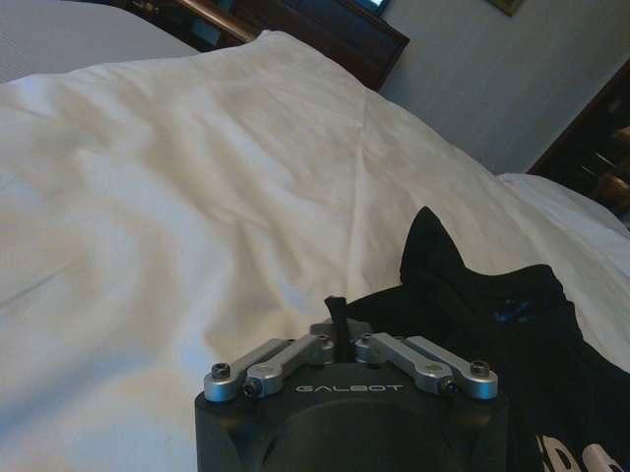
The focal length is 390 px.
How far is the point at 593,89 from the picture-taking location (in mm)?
3085

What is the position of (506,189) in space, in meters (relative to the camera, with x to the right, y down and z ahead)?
(0.545, -0.149, 1.116)

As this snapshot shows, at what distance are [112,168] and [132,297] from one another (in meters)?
0.10

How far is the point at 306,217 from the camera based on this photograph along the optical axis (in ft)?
1.05

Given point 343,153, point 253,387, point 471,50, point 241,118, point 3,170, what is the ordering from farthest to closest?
point 471,50
point 343,153
point 241,118
point 3,170
point 253,387

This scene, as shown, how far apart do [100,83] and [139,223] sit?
0.608ft

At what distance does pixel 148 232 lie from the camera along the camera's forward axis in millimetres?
210

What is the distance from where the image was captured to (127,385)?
0.14 metres

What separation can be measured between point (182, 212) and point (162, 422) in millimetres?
128

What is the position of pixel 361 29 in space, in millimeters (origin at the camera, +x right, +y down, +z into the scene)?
(296, -1414, 2575)

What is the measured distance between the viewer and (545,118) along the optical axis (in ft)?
10.53

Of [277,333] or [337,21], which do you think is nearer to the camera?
[277,333]

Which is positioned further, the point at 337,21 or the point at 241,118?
the point at 337,21

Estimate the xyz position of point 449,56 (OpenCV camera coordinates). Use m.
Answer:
(1.039, -1.454, 3.041)

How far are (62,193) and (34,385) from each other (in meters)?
0.11

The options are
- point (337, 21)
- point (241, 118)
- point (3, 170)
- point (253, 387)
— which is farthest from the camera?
point (337, 21)

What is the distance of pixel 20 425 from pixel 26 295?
0.05 meters

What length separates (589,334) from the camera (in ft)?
1.60

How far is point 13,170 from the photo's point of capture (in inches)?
7.54

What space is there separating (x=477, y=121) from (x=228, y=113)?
3.31 meters

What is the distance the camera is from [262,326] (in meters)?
0.20

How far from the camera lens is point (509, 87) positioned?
3116 mm

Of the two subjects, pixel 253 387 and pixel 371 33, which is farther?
pixel 371 33
